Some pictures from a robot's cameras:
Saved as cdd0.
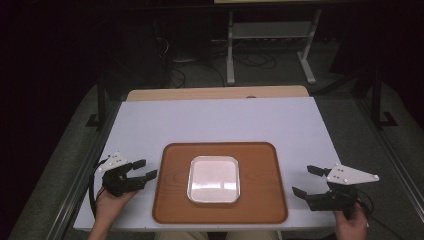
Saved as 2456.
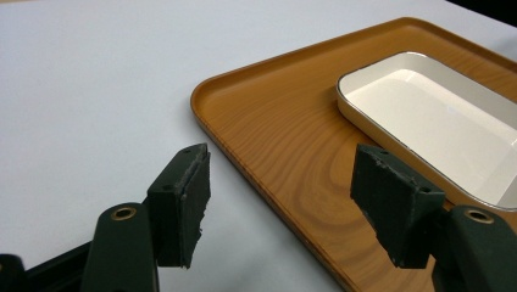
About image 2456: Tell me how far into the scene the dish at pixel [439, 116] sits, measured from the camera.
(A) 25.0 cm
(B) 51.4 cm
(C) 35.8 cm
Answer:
A
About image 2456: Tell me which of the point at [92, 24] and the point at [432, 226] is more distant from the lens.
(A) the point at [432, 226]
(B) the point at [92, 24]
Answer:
B
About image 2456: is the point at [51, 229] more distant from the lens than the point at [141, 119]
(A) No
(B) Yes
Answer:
A
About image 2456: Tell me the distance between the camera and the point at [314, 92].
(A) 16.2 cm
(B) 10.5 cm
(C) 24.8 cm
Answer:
C
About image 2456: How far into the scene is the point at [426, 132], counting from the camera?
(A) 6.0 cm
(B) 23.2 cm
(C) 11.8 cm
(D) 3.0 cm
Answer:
B
